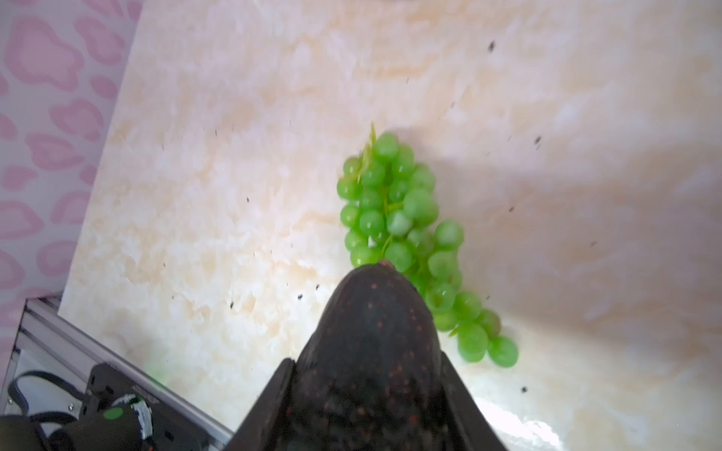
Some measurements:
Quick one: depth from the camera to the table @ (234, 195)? 288 mm
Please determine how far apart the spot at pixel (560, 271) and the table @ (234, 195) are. 310 mm
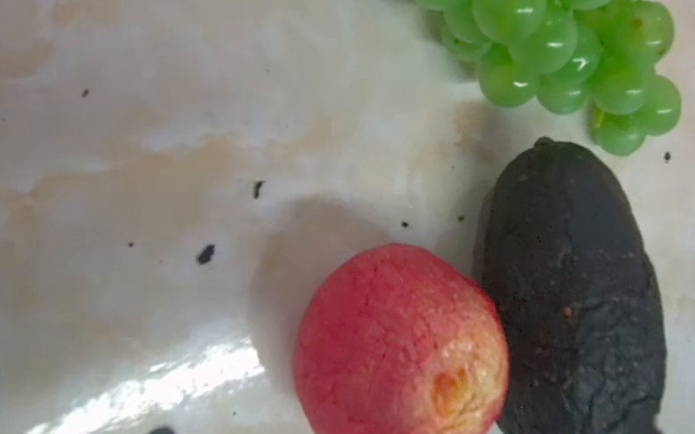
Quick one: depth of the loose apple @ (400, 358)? 139 mm
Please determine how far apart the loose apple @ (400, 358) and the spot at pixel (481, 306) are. 25 mm
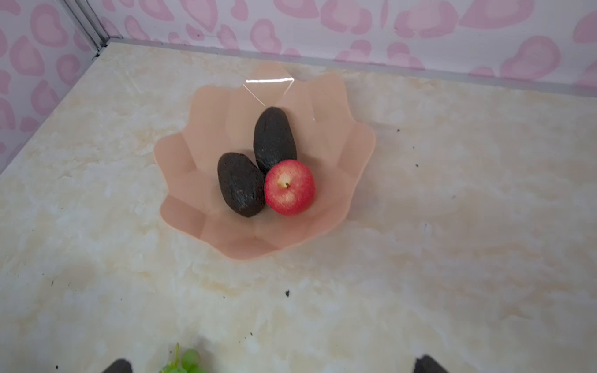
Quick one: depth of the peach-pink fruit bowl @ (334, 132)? 367 mm
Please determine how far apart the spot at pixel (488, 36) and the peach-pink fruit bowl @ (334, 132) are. 236 mm
